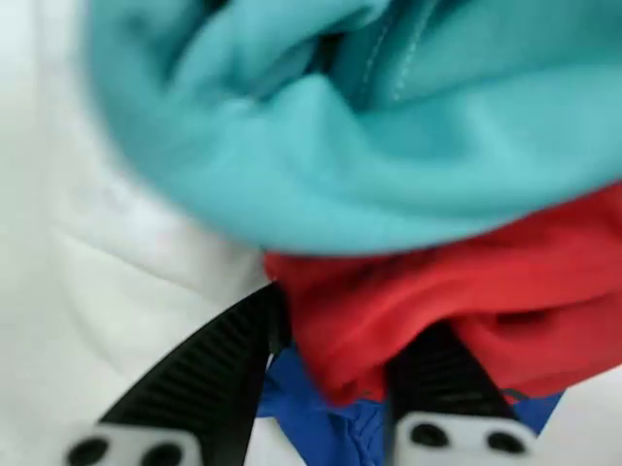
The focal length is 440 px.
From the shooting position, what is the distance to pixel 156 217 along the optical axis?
17.2 centimetres

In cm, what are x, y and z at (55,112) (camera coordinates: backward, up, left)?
(-16.1, 4.2, 8.9)

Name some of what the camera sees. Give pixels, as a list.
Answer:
- red shirt [408, 291]
- teal shirt [340, 125]

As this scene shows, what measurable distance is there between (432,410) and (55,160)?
155 mm

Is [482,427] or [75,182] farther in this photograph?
[75,182]

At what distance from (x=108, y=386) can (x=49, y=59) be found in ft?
0.451

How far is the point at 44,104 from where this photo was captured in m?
0.160

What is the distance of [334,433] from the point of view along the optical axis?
18.3cm

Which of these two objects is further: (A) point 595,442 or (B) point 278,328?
(A) point 595,442

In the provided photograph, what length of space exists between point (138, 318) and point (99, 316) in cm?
1.7

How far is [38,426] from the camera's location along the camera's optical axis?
20.9cm

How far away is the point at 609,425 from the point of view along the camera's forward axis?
0.612 ft

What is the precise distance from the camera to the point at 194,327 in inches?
7.34

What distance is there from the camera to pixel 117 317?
18.8cm

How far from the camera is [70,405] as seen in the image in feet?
0.670

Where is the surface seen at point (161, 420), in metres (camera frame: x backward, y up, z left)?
(-0.082, -0.036, 0.026)

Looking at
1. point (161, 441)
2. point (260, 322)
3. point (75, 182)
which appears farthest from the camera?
point (75, 182)
